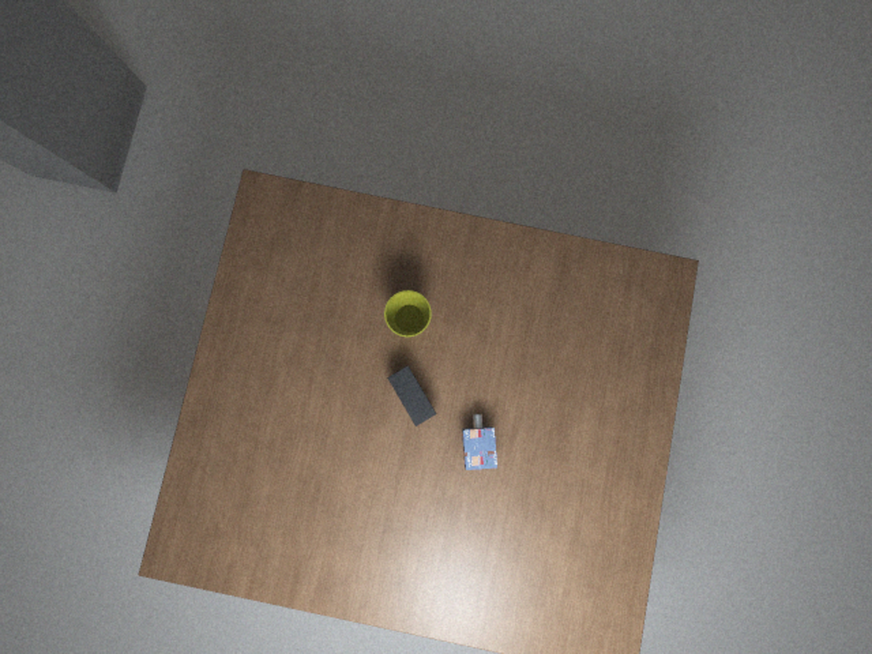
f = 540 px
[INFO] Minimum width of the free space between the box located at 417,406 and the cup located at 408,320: 5.8 cm
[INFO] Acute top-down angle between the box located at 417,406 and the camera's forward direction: 34°
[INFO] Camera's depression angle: 83°
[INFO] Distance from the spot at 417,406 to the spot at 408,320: 18.2 cm
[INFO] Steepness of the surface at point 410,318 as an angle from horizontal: 0°
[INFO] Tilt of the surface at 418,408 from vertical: 90°
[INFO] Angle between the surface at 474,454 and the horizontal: 0°
